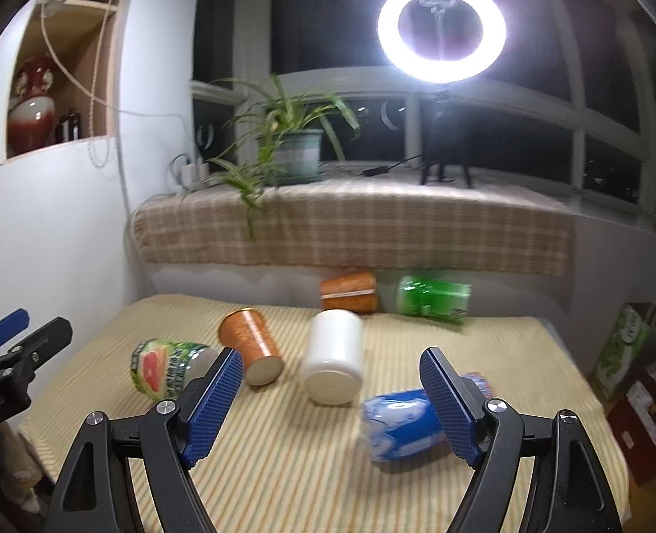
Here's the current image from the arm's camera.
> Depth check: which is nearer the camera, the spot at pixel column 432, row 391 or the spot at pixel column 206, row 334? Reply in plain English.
Looks like the spot at pixel column 432, row 391.
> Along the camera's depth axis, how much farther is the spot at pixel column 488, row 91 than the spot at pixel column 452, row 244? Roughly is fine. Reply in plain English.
0.44 m.
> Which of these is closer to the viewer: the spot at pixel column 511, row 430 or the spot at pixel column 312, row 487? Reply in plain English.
Looks like the spot at pixel column 511, row 430.
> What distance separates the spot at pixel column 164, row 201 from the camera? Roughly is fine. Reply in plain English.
0.54 m.
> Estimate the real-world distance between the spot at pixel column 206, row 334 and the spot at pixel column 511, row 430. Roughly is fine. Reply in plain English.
I'd say 0.44 m.
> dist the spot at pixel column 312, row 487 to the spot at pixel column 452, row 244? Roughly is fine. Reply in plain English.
0.40 m or so.
